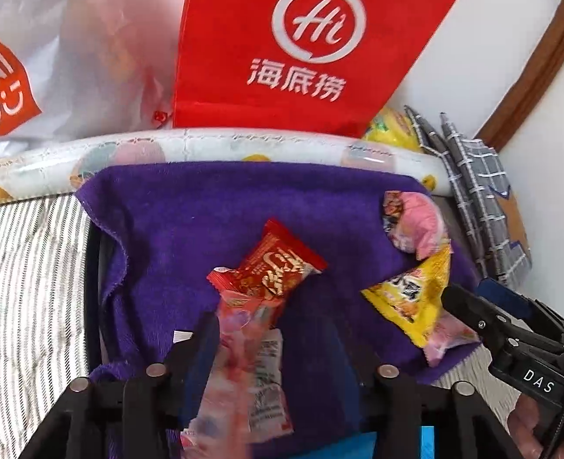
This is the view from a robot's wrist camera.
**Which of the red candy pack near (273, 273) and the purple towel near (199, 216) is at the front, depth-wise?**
the red candy pack

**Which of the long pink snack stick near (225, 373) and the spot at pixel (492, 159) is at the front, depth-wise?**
the long pink snack stick near (225, 373)

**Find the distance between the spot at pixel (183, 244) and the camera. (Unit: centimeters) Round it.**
19 cm

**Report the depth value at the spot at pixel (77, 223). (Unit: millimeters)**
174 mm

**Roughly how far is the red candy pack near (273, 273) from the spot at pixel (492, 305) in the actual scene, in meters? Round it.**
0.15 m

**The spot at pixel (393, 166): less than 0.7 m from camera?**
yes

